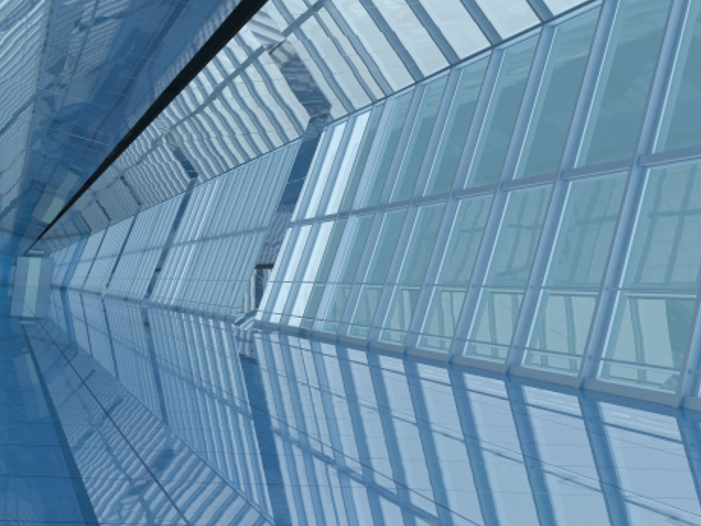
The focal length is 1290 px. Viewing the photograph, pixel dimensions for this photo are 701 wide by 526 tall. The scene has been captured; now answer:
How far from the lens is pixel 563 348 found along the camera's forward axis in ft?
112

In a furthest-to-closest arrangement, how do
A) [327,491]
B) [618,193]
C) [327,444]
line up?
[618,193] > [327,444] > [327,491]

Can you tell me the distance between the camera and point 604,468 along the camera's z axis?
22.5 ft

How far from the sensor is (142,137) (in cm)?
2739

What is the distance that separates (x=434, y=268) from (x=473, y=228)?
16.0 metres

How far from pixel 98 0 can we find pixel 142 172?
24215 millimetres

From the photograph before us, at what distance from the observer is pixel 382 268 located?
38.1 meters

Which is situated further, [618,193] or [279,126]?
[618,193]

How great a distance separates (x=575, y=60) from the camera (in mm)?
38035

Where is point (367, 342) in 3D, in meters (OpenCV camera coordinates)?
(0.25, 1.13, 21.41)

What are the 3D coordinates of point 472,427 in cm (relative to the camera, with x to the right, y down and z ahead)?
(73, 93, 857)

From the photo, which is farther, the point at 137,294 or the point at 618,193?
the point at 137,294

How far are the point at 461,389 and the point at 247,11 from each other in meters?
4.89

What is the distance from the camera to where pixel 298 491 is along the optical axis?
5.40 metres

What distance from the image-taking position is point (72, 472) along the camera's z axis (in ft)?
18.1

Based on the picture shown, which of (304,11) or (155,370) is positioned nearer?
(155,370)

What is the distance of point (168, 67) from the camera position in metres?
18.2

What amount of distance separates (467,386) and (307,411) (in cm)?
395

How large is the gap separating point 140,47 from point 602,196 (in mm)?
20797

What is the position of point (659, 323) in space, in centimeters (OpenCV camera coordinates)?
(792, 136, 3560)

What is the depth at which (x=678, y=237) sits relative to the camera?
3653cm

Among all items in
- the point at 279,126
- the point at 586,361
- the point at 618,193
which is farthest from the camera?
the point at 618,193

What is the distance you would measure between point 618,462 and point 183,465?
240 cm
